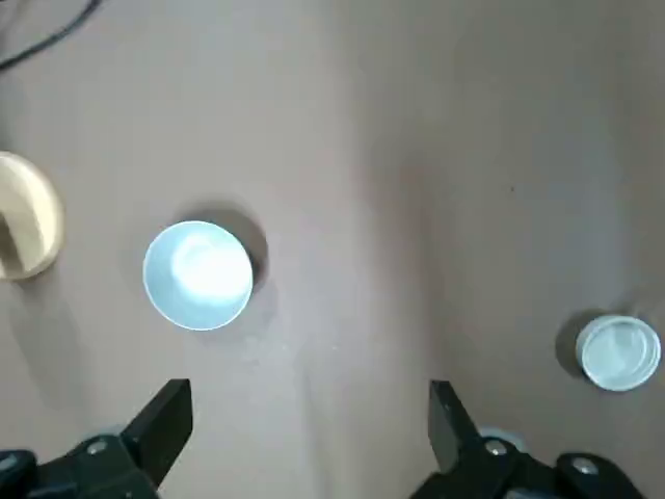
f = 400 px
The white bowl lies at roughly 46.9cm from the camera.
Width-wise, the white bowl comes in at 11.8cm.
